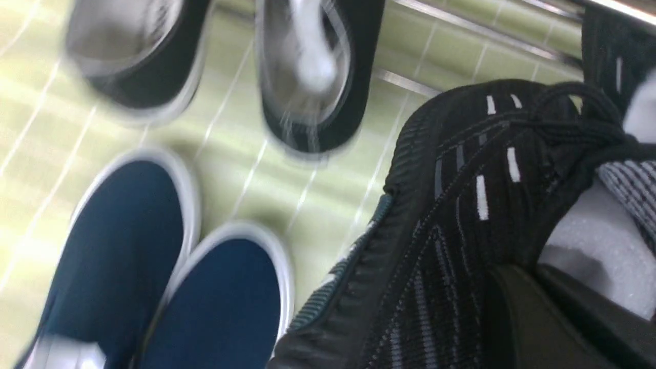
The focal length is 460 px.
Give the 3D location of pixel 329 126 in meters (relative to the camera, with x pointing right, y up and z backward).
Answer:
(0.000, 0.034, -0.260)

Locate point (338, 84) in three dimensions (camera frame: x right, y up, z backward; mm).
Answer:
(6, 59, -263)

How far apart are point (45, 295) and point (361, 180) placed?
9.54 inches

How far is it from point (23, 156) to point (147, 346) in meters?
0.172

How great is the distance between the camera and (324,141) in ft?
0.866

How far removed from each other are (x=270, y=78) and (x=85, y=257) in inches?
7.55

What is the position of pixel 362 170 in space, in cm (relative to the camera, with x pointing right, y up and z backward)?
(2.6, 1.3, -35.4)

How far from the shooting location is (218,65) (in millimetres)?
367

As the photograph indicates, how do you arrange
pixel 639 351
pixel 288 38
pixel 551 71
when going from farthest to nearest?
pixel 551 71 → pixel 288 38 → pixel 639 351

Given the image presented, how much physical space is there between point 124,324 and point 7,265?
101 mm

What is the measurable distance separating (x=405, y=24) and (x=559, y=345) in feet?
1.115

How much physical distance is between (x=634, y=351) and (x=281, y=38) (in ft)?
0.770

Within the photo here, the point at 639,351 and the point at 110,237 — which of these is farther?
the point at 110,237

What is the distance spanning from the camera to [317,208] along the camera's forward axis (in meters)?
0.349

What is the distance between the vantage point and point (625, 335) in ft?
0.256

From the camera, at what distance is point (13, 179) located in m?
0.350

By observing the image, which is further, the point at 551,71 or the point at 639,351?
the point at 551,71

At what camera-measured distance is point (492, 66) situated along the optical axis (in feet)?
1.213

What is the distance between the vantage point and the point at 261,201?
0.345 m

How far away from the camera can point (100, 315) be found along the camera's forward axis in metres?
0.319

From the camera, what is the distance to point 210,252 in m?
0.338

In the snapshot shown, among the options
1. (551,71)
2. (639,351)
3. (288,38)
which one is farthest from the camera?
(551,71)

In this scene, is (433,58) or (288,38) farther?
(433,58)
